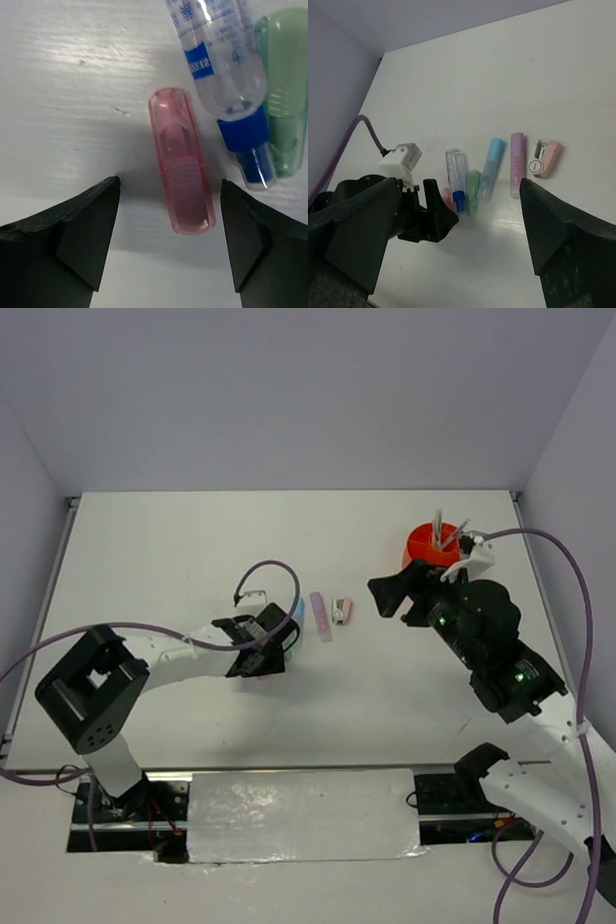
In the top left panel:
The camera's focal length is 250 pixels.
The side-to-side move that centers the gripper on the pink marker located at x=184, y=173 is 0.9 cm right.
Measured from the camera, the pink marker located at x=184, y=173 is 13.5 cm away.
